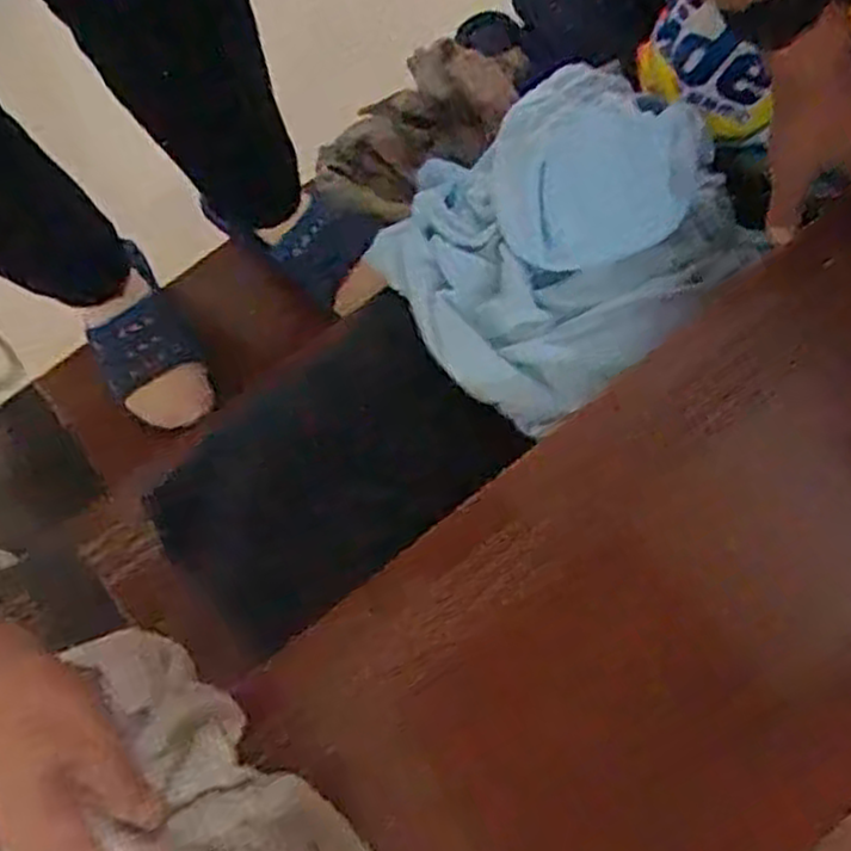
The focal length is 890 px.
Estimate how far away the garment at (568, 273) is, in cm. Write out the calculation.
Edges: (424, 343), (704, 125)
True span: about 28.4 cm
Apparent span = sqrt((704 - 424)^2 + (343 - 125)^2) = 355 px
Depth = focal length * true span / apparent span = 890 * 28.4 / 355 = 71.2 cm
